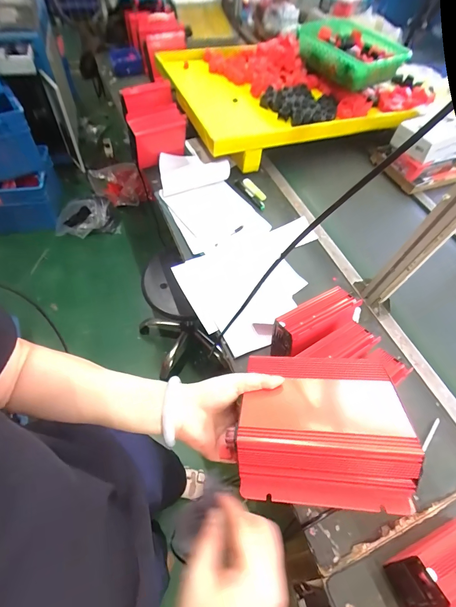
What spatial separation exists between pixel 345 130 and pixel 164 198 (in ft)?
2.057

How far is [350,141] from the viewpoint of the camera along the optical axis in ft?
3.369

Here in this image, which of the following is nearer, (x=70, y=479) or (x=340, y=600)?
(x=70, y=479)

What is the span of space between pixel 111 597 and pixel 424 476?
59.3cm

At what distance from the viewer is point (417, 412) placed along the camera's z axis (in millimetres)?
637

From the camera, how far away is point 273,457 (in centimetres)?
30.9

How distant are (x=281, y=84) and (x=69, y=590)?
4.356 ft

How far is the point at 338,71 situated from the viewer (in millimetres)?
994

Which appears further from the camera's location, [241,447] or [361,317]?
[361,317]

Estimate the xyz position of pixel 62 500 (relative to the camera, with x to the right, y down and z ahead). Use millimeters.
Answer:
(-119, 141, 222)

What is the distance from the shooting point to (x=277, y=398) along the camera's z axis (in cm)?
54.9

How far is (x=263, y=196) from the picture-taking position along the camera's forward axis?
959 millimetres

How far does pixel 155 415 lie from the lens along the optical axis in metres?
0.329

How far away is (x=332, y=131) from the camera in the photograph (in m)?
0.995

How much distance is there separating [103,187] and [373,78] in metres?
1.309

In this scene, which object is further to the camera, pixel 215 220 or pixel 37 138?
pixel 37 138

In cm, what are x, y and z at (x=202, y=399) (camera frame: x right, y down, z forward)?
(-2.9, 10.7, 34.5)

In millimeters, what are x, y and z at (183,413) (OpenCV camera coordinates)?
(-47, 119, 333)

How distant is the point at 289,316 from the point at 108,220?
1.348 m

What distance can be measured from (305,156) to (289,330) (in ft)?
2.308

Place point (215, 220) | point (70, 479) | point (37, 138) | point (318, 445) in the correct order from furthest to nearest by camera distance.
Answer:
point (37, 138) > point (215, 220) > point (318, 445) > point (70, 479)

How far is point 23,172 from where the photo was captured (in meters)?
1.369

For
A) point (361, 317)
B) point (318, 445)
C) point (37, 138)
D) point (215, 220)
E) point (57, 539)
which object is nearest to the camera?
point (57, 539)
